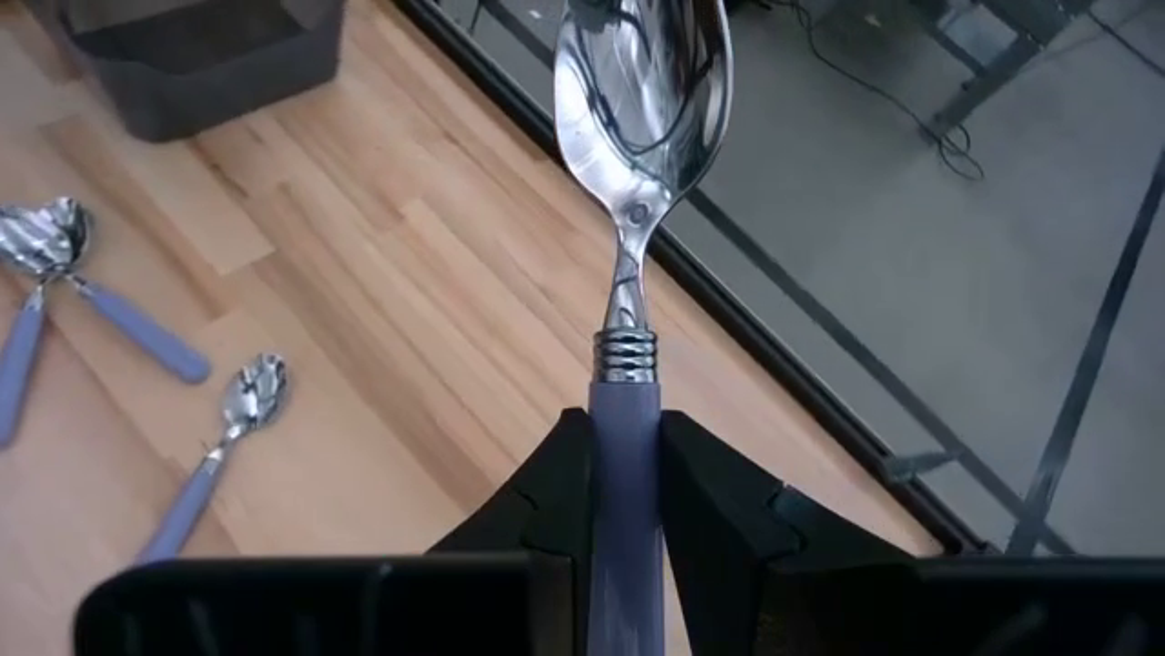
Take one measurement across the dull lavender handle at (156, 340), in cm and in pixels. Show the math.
Actual size ≈ 10.1 cm
Edge pixels: (79, 283), (206, 378)
Apparent size = √((206 - 79)² + (378 - 283)²) = 159 px
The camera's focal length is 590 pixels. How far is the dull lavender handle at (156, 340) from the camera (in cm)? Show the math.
Depth = focal length · actual size / apparent size = 590 · 10.1 / 159 = 37.5 cm
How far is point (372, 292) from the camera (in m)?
0.444
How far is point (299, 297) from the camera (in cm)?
42.5
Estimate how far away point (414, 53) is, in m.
0.569
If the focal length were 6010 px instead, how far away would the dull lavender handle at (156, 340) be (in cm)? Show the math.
Depth = focal length · actual size / apparent size = 6010 · 10.1 / 159 = 381.8 cm
